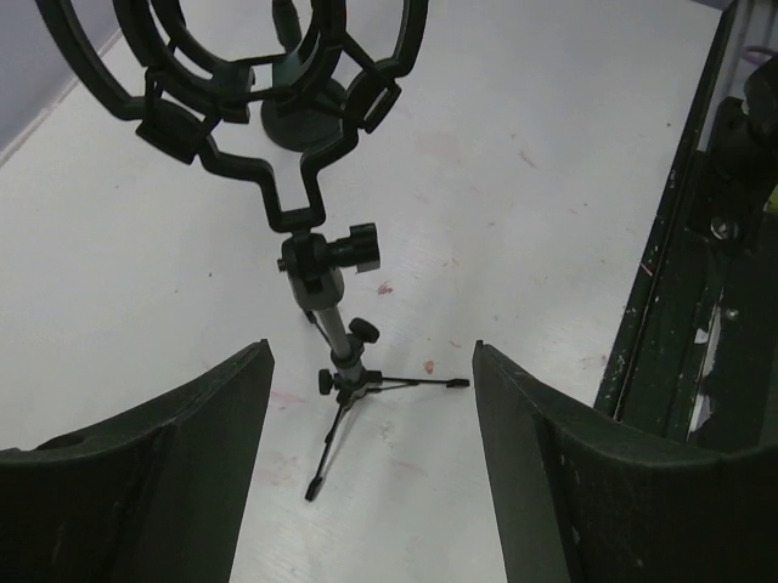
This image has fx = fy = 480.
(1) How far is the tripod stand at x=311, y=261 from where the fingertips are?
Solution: 1.8 inches
